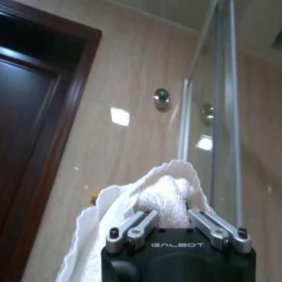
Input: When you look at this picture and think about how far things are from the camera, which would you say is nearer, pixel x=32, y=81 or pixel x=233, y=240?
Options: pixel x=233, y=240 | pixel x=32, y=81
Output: pixel x=233, y=240
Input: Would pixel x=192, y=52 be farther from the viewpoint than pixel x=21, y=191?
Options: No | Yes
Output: Yes
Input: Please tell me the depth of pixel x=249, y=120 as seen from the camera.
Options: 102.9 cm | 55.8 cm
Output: 102.9 cm
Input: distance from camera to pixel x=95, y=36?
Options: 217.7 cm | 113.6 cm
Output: 113.6 cm
